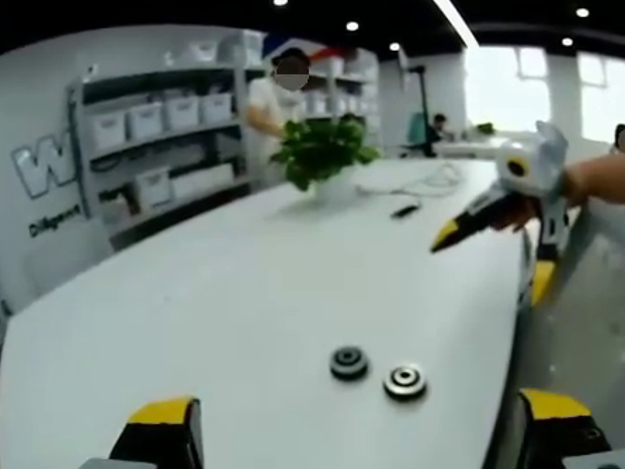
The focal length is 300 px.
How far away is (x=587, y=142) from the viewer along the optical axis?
313.2 centimetres

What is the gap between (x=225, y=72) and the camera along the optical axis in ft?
7.866

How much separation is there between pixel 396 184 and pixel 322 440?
3.658 feet

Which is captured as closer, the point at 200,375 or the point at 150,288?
the point at 200,375

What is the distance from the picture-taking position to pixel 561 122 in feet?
11.030

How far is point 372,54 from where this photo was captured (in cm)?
439.7

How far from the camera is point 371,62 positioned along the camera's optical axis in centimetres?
436.2

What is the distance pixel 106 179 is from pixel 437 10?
16.156ft

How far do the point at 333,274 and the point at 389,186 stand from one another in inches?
29.49

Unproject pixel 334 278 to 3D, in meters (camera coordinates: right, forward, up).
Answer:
(0.040, 0.526, -0.078)

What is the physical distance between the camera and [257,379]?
318 mm

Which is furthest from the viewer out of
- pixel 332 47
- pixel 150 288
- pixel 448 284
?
pixel 332 47

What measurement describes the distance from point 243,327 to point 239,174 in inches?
111.74

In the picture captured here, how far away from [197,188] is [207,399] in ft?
8.588

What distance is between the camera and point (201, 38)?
2712 mm

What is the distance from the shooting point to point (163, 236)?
1.063 metres

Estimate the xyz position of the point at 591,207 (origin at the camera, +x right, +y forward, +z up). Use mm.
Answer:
(334, 243, 44)

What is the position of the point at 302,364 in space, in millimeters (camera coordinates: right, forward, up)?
(-15, 333, -154)

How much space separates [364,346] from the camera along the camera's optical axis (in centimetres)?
34.5

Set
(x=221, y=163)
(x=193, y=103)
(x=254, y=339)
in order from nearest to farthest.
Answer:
(x=254, y=339)
(x=193, y=103)
(x=221, y=163)

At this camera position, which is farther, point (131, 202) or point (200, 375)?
point (131, 202)

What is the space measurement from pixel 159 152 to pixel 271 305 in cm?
267.7

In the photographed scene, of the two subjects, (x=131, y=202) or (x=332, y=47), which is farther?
(x=332, y=47)
